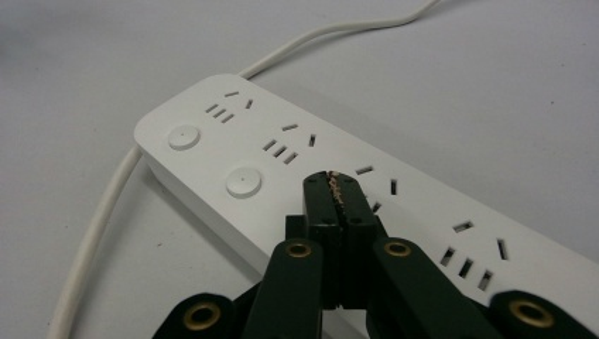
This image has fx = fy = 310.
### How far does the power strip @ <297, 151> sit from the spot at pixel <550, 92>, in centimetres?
Looks like 18.1 cm.

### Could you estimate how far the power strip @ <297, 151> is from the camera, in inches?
Around 5.3 in.

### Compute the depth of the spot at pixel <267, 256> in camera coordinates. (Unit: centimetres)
10.2 cm from the camera.

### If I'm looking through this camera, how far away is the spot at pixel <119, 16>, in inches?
11.7 in.

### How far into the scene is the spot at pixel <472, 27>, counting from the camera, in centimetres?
25.2 cm, roughly.

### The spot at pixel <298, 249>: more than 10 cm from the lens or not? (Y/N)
N

